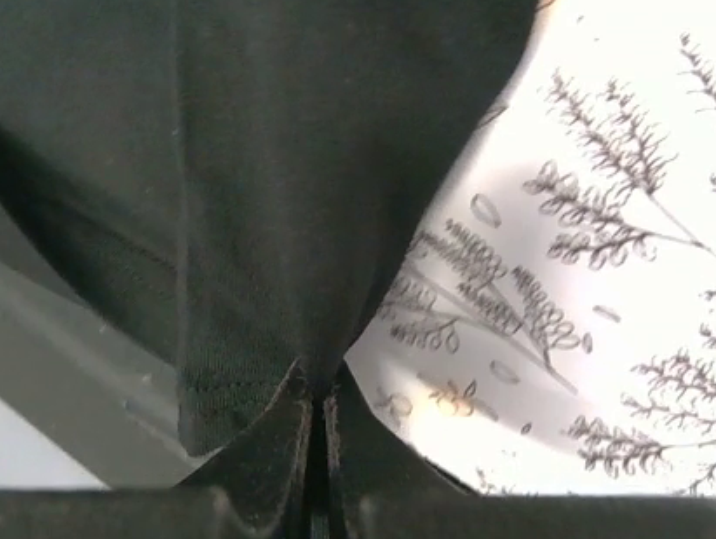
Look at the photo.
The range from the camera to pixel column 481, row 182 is 5.0 in.
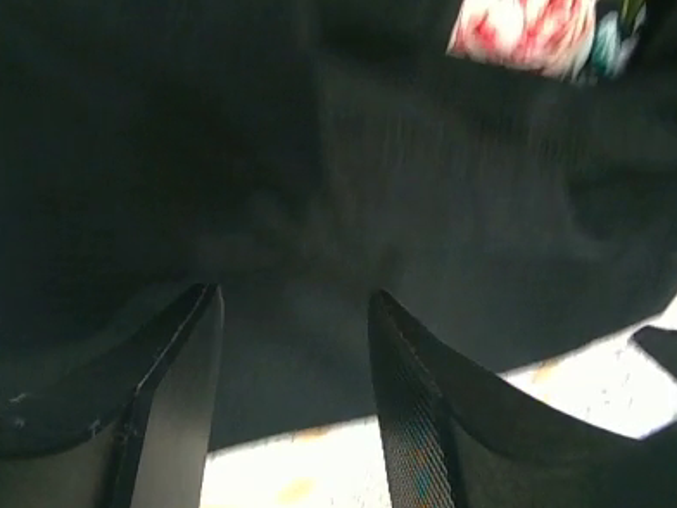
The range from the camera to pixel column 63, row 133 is 5.3 in.
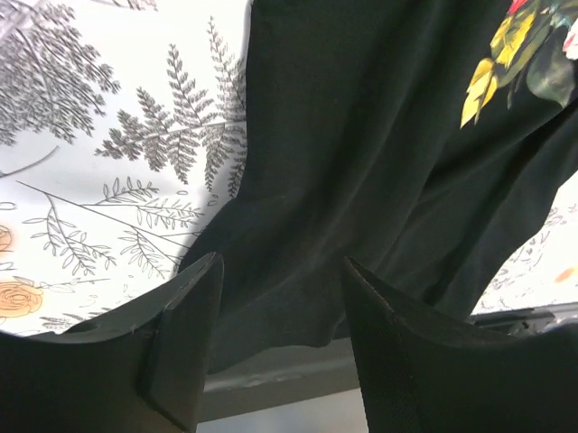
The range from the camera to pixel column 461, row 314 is 13.3 in.
